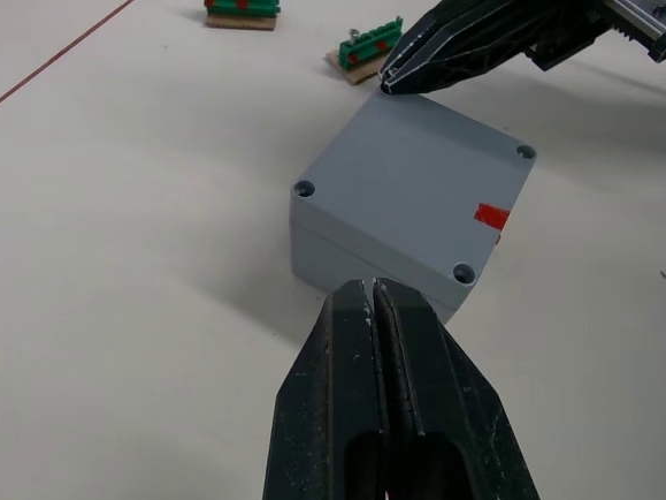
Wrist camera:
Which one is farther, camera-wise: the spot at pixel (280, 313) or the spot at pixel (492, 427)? The spot at pixel (280, 313).
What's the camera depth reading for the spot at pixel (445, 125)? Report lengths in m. 0.181 m.
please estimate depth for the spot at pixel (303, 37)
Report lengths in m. 0.293 m.
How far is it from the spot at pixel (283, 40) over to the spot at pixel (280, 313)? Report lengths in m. 0.189 m.
